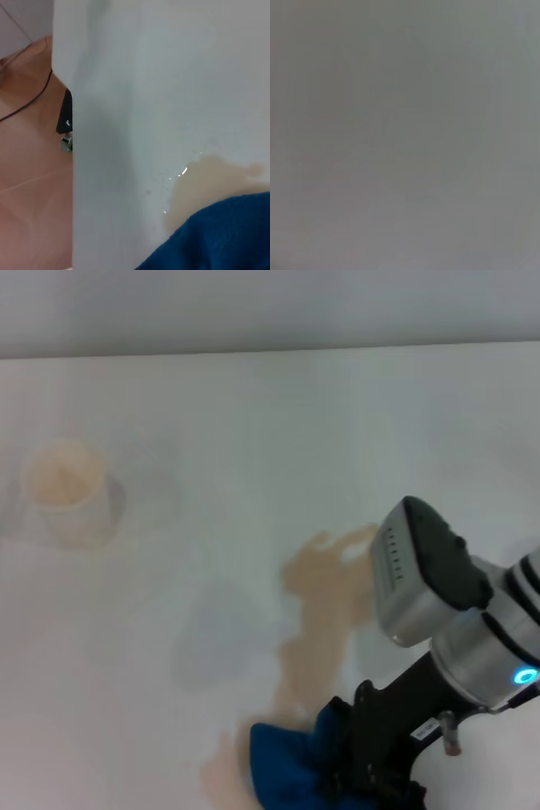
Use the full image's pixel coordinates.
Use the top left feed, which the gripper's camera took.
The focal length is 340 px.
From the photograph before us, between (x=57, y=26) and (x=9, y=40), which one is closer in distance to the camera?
(x=57, y=26)

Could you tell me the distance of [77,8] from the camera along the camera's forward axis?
0.37m

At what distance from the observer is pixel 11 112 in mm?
1459

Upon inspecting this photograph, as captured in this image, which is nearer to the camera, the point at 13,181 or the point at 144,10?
the point at 144,10

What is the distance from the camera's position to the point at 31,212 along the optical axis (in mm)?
1163

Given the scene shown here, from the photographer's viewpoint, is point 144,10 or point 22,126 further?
point 22,126

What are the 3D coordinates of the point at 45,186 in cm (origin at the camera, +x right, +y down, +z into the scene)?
(-31.5, 18.1, 120.0)

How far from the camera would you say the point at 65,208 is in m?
1.12

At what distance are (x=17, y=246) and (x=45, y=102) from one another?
585 mm

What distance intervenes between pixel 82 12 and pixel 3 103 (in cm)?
125.9

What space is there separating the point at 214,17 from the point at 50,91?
1218 mm

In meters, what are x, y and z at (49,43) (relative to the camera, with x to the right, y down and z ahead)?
(-0.397, -0.426, 1.588)

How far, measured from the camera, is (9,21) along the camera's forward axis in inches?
56.38

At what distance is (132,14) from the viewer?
33.8 centimetres

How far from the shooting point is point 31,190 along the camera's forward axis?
3.983ft

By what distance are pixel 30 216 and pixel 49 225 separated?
94 millimetres

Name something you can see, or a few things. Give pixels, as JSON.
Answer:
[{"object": "tan puddle", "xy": [216, 180]}]

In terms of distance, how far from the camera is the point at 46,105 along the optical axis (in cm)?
140.2
